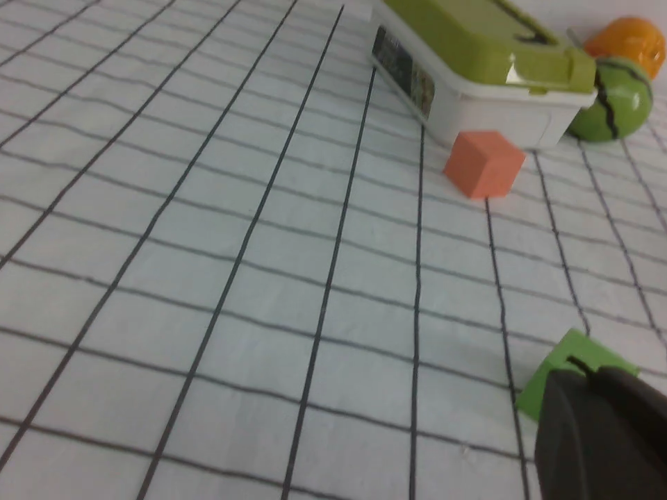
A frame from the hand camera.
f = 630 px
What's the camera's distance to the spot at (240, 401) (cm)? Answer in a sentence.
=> Its depth is about 26.2 centimetres.
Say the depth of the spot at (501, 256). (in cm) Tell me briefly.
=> Looks like 40.0 centimetres.
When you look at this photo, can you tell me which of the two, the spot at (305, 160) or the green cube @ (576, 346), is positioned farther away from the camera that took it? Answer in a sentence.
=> It would be the spot at (305, 160).
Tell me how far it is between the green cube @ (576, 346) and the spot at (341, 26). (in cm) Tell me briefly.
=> roughly 48.9 centimetres
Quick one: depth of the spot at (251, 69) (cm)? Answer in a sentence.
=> It's roughly 52.6 centimetres from the lens.
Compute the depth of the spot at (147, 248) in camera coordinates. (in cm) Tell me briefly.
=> 32.3 centimetres or so.
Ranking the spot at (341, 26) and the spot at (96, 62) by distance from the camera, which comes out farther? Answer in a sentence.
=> The spot at (341, 26) is farther.
